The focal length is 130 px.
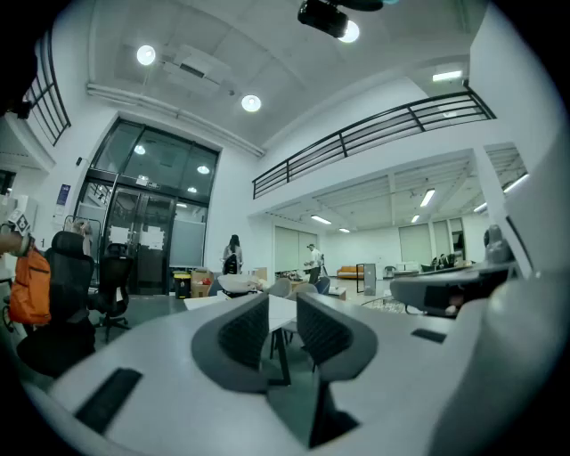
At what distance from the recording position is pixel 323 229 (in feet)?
22.631

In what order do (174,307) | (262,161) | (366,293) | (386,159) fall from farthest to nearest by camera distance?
(262,161), (366,293), (174,307), (386,159)

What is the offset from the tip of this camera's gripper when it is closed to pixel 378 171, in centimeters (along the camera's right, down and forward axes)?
(146.3, -91.9, 162.4)

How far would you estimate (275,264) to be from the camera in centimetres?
464.9

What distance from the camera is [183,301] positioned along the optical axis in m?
2.331

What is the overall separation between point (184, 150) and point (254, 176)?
2354mm

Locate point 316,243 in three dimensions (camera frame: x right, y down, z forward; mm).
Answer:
(1685, 832, 6726)

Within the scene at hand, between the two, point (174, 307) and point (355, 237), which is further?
point (355, 237)

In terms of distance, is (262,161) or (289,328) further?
(262,161)

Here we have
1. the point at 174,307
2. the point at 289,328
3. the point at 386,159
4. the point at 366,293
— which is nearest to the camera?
the point at 289,328

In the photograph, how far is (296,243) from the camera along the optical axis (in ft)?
18.513

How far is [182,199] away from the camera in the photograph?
9.785 feet

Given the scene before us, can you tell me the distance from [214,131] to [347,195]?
4.187m

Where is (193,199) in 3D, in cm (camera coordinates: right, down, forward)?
(-238.9, -73.1, 315.3)

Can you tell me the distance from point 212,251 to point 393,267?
22.893 feet

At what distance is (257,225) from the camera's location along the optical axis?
4.246 metres

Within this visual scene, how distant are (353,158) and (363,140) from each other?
0.591m

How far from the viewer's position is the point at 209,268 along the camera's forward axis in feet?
10.024

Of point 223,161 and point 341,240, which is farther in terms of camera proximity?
point 341,240

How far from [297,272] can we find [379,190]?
415.3 centimetres

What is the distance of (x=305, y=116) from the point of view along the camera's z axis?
3.098 m

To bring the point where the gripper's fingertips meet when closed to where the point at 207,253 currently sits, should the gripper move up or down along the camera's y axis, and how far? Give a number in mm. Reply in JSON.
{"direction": "down", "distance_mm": 600}

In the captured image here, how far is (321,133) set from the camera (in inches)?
109.97

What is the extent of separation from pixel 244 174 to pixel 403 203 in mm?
4897

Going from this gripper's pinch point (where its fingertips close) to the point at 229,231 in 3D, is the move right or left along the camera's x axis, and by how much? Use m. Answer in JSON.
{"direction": "left", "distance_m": 1.510}

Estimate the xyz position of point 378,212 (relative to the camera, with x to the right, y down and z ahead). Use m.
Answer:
(3.182, -0.505, 3.978)

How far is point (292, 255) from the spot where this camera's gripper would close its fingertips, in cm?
537.1
